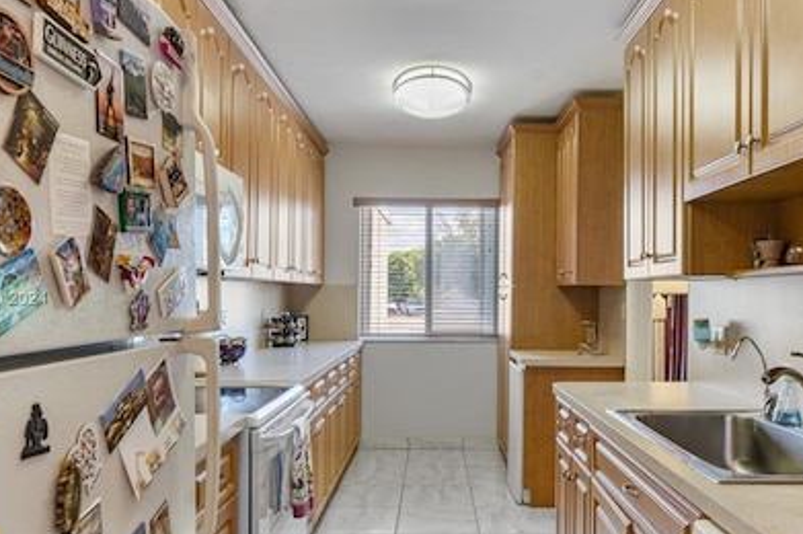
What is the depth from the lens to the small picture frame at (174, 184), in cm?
103.7
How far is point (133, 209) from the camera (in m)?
0.902
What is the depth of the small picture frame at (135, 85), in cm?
92.2
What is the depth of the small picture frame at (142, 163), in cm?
92.2
